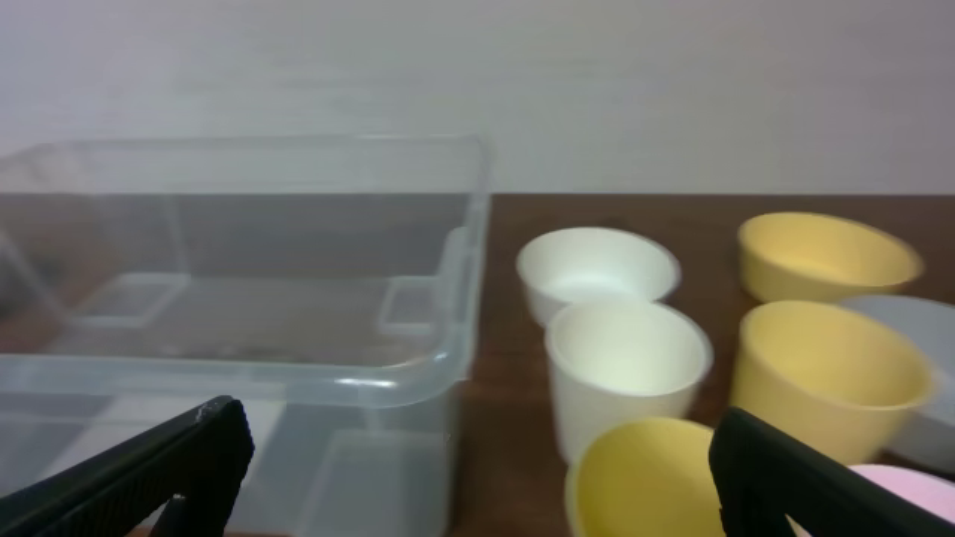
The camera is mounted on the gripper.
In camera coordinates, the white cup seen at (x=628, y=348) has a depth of 11 inches.
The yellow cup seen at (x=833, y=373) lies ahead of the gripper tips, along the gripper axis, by 5 inches.
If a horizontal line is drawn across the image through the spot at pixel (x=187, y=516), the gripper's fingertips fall above it.
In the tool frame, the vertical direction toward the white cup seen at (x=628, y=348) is down.
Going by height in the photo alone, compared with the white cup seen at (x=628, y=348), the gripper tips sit lower.
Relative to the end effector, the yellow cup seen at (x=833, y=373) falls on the right.
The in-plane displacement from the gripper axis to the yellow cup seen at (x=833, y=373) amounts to 7 inches to the right and 3 inches down.
